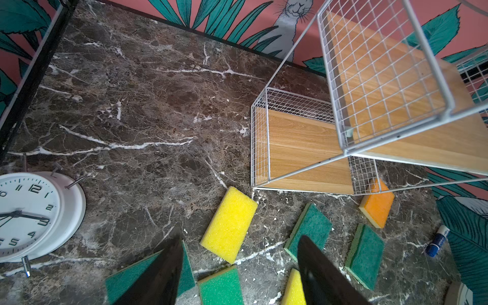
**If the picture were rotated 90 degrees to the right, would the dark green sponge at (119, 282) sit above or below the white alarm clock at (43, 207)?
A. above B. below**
B

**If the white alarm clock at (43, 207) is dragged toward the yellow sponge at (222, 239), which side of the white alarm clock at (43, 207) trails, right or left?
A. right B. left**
B

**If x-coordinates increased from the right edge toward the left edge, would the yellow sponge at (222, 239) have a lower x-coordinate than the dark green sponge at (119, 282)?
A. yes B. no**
A

